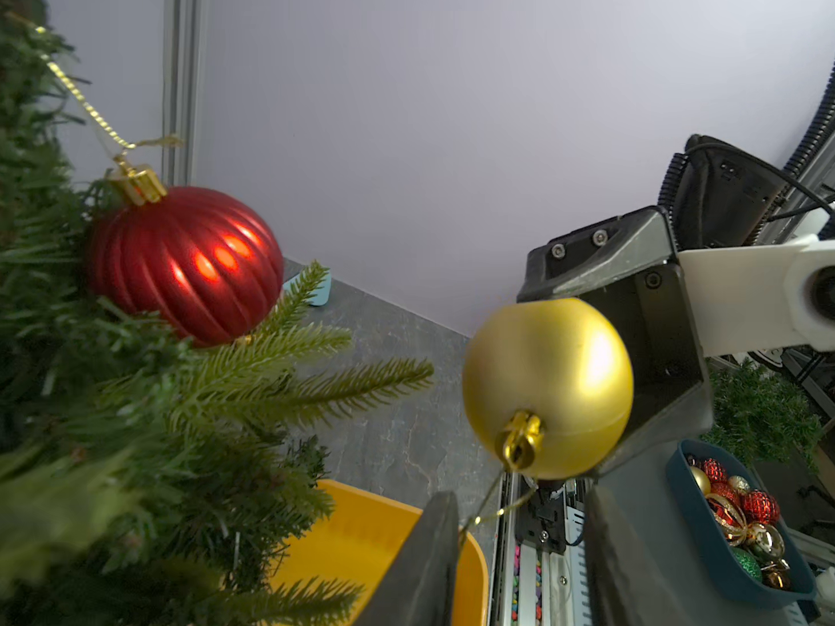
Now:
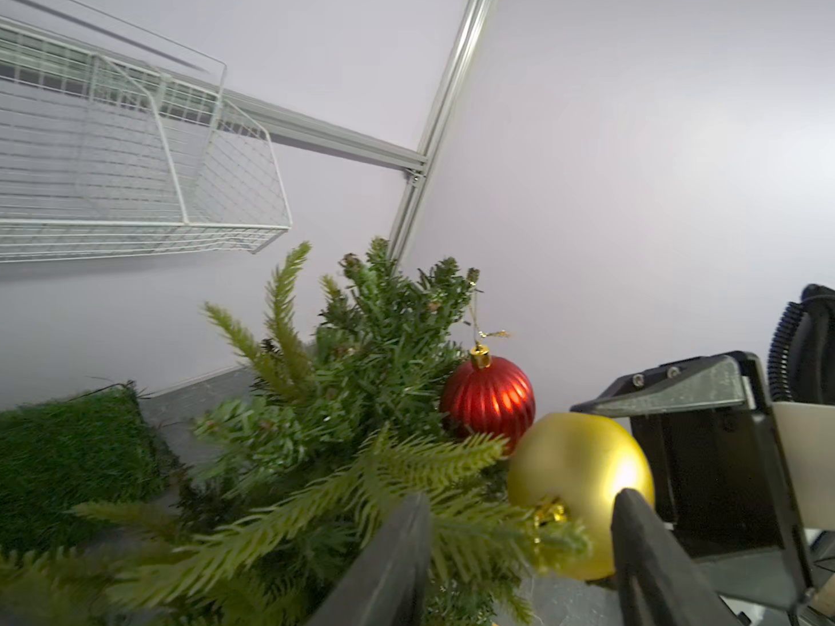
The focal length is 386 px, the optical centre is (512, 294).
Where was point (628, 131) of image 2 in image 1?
out of view
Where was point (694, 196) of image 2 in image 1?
[562, 2]
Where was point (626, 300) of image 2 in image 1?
[492, 140]
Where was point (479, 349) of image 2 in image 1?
[126, 171]
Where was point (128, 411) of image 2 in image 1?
out of view
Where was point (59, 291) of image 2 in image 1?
out of view
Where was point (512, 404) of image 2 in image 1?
[216, 259]
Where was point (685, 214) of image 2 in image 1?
[552, 27]
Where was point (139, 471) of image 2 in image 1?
out of view
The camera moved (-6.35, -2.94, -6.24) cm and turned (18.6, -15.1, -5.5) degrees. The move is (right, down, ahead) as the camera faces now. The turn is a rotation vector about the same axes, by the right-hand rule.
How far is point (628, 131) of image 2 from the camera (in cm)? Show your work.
Match in image 1: out of view, so can't triangulate
Depth by eye ≈ 73.4 cm
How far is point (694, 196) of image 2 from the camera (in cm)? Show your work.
Match in image 1: (562, 2)
Lens distortion: small, but non-square pixels can throw off triangulation
Depth by eye ≈ 71.1 cm
